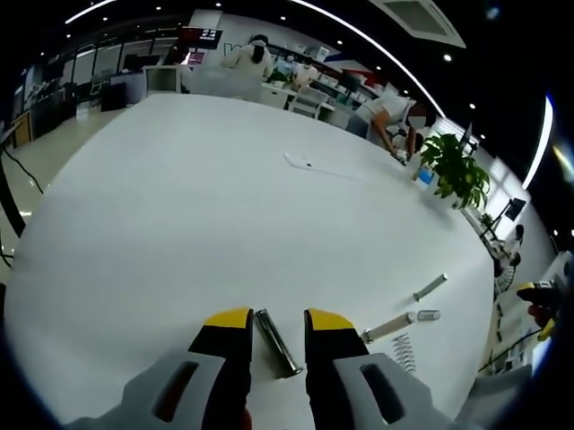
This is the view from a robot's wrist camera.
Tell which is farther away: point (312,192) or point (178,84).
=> Point (178,84).
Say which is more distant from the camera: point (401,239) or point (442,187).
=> Point (442,187).
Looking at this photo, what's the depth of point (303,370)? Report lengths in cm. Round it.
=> 12 centimetres.
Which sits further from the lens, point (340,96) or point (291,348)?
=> Point (340,96).
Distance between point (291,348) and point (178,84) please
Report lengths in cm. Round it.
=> 211 centimetres.
